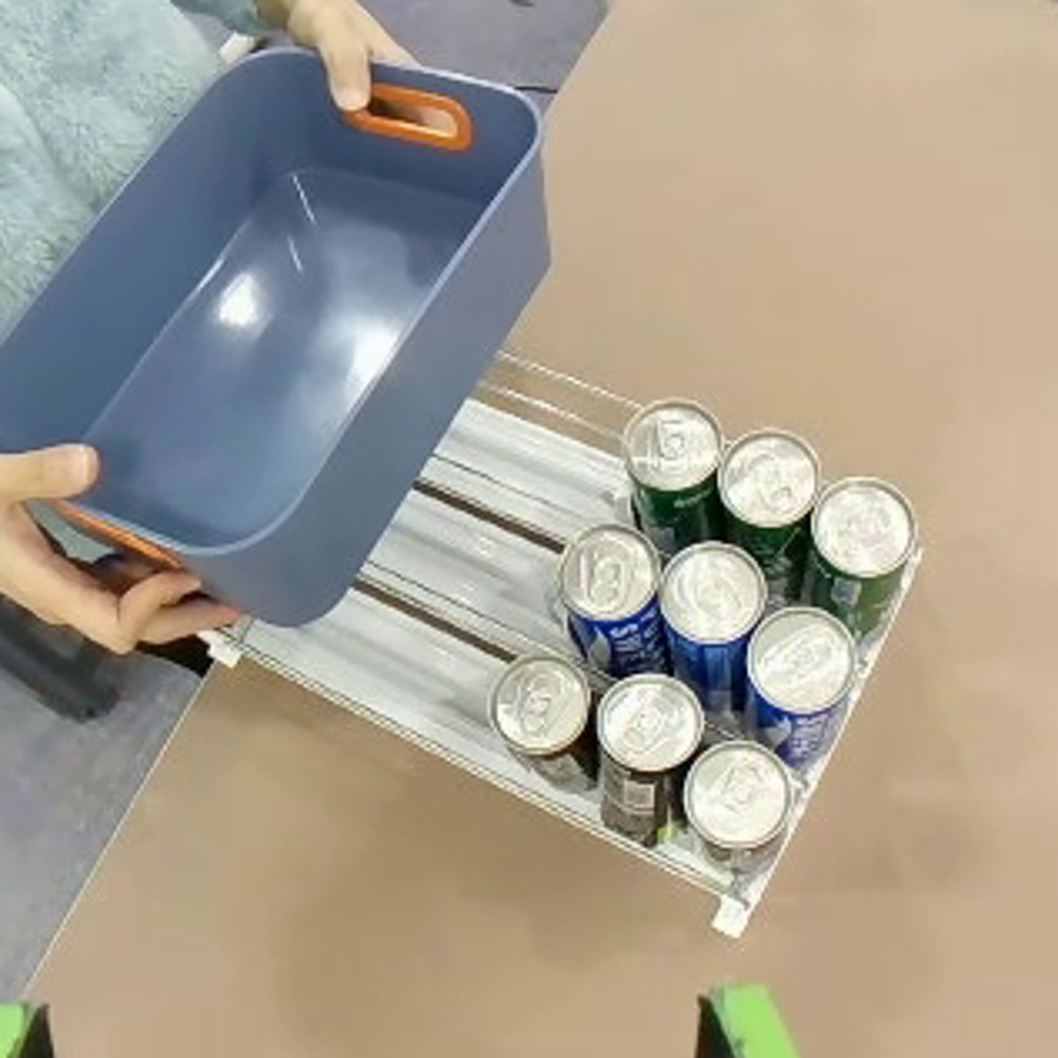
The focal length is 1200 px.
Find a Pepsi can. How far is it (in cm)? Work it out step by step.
Position in the image: (609, 569)
Edge pixels: (562, 605), (656, 597)
Apparent span = sqrt((656 - 562)**2 + (605 - 597)**2) = 94 px
Physical span ~ 4.6 cm
Depth = focal length * physical span / apparent span = 1200 * 4.6 / 94 = 58.7 cm
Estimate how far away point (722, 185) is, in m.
0.787
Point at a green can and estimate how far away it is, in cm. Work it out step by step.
Position in the image: (675, 435)
Edge pixels: (632, 478), (715, 478)
Apparent span = 715 - 632 = 83 px
Physical span ~ 4.0 cm
Depth = focal length * physical span / apparent span = 1200 * 4.0 / 83 = 57.8 cm
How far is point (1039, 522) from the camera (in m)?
0.659
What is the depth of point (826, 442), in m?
0.713
